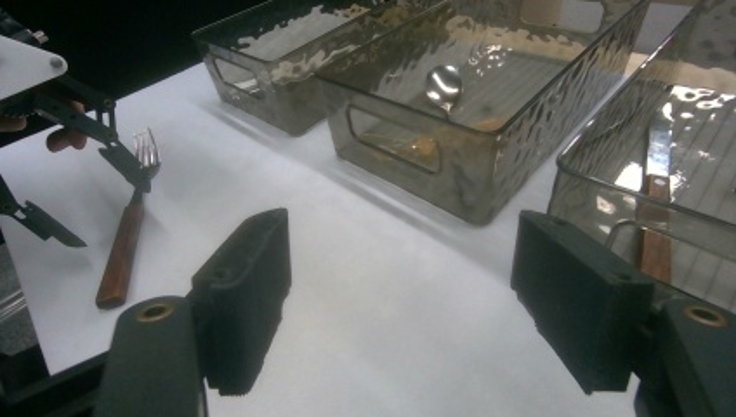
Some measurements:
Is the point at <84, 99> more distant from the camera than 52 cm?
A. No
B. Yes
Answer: A. No
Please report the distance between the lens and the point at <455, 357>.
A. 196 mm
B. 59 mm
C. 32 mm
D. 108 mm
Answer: A. 196 mm
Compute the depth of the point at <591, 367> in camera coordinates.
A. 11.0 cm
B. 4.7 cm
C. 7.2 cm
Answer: C. 7.2 cm
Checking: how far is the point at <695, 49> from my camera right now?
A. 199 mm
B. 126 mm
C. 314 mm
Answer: C. 314 mm
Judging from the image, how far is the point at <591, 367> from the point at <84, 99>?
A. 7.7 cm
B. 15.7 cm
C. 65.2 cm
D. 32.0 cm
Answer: D. 32.0 cm
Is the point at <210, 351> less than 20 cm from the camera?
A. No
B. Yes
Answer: B. Yes
